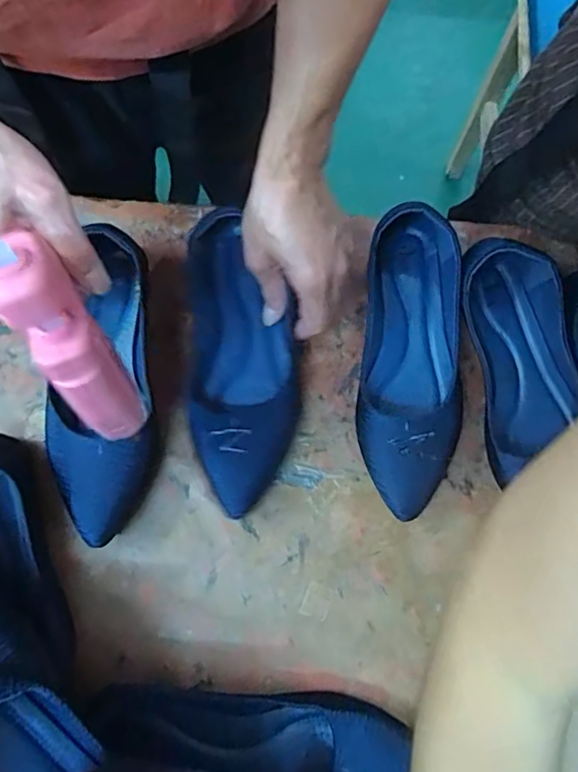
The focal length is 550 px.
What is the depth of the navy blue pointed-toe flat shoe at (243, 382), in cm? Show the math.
Opposite edges: (237, 211), (235, 518)
Physical size across the view ≈ 26.7 cm
Size in the image = √((237 − 235)² + (518 − 211)²) = 307 px
Distance from the camera = focal length × physical size ÷ size in the image = 550 × 26.7 ÷ 307 = 47.8 cm
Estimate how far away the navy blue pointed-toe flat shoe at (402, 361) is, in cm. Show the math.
Opposite edges: (408, 203), (408, 521)
Physical size across the view ≈ 27.1 cm
Size in the image = 521 − 203 = 318 px
Distance from the camera = focal length × physical size ÷ size in the image = 550 × 27.1 ÷ 318 = 46.9 cm
